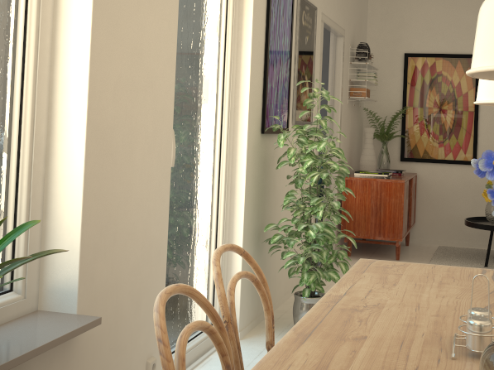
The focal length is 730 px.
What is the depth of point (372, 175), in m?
6.598
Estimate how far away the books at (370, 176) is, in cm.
660.3
